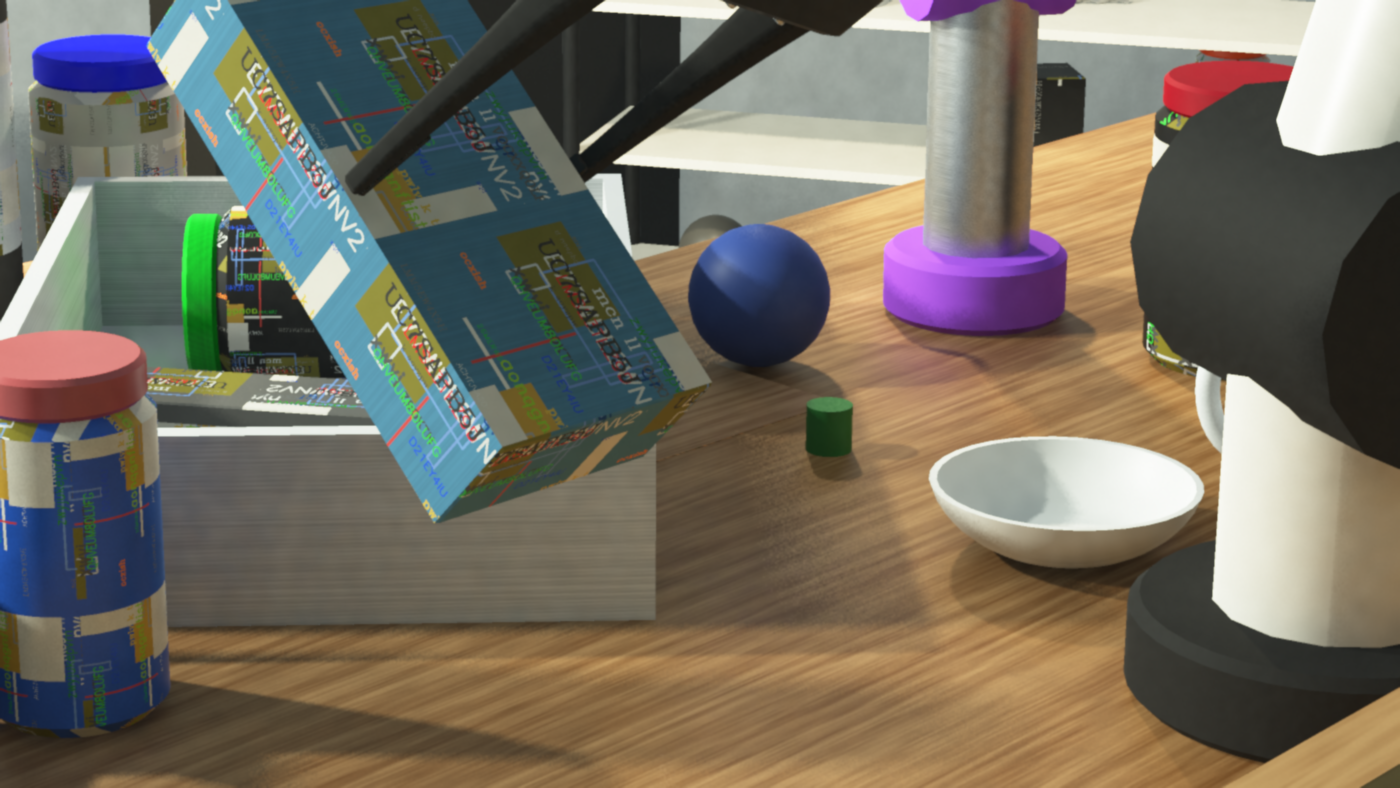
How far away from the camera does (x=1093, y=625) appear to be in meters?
1.16

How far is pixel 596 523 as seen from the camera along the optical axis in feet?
3.74

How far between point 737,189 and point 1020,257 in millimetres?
2942

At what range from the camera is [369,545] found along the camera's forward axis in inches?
44.83

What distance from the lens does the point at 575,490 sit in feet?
3.73

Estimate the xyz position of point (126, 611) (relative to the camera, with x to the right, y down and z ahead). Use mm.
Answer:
(-194, 74, 1042)

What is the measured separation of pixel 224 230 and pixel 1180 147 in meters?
0.49

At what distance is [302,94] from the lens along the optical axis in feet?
2.88

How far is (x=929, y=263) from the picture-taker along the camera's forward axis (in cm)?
149.6

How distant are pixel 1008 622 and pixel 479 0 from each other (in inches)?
69.68

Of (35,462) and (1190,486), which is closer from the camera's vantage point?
(35,462)

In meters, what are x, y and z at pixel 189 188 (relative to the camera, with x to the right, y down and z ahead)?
(-0.244, -0.098, 1.472)

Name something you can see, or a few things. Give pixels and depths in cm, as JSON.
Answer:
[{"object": "jar", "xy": [79, 536], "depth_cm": 102.4}, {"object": "box", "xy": [441, 252], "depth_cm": 87.3}]

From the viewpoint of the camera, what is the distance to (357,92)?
0.89 metres

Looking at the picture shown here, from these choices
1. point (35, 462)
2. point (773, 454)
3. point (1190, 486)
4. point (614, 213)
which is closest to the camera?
point (35, 462)

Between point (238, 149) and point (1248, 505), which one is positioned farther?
point (1248, 505)

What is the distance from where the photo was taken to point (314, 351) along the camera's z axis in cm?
137.0

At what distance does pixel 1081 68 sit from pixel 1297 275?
3740 millimetres
